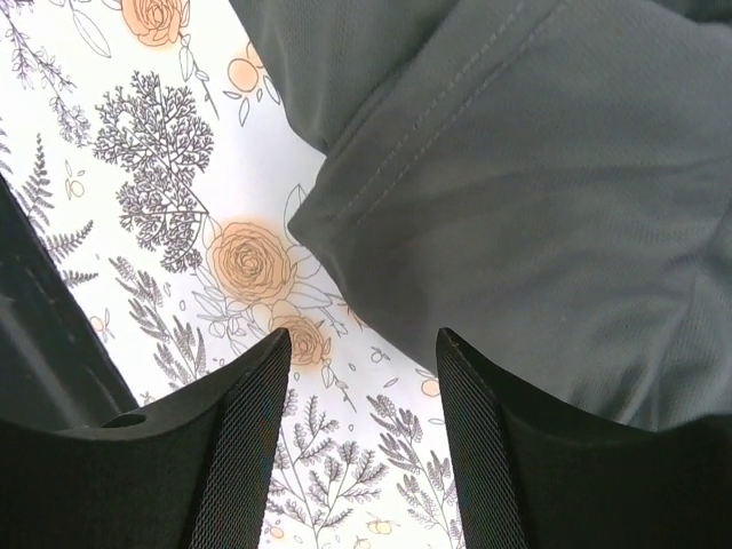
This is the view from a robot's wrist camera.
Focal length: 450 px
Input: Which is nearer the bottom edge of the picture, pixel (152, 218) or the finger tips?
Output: The finger tips
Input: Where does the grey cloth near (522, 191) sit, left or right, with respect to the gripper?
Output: Right
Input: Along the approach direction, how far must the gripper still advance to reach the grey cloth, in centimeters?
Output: Approx. 3 cm
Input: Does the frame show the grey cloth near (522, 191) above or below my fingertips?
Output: Above
